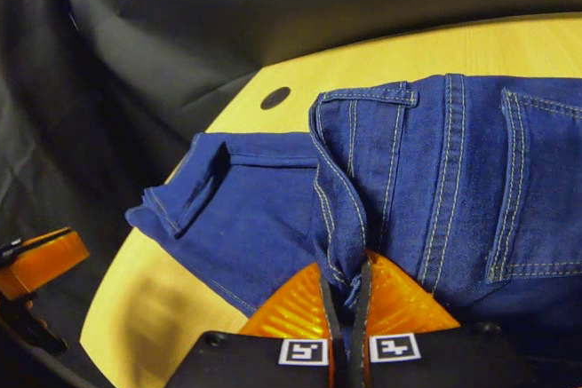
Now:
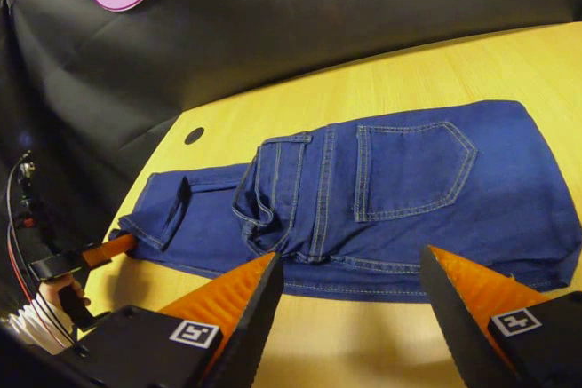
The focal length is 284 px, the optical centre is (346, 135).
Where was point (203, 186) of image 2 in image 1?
[245, 158]
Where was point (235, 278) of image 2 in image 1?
on the gripper
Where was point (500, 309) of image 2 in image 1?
on the gripper
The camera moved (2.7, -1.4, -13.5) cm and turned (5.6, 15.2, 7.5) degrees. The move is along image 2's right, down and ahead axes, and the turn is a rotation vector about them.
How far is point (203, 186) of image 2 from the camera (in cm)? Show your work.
In image 1: (245, 158)
Lens distortion: too large to triangulate
Estimated depth ≈ 42.2 cm
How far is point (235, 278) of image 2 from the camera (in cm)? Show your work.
In image 1: it moves with the camera, so can't triangulate
Estimated depth ≈ 11.2 cm
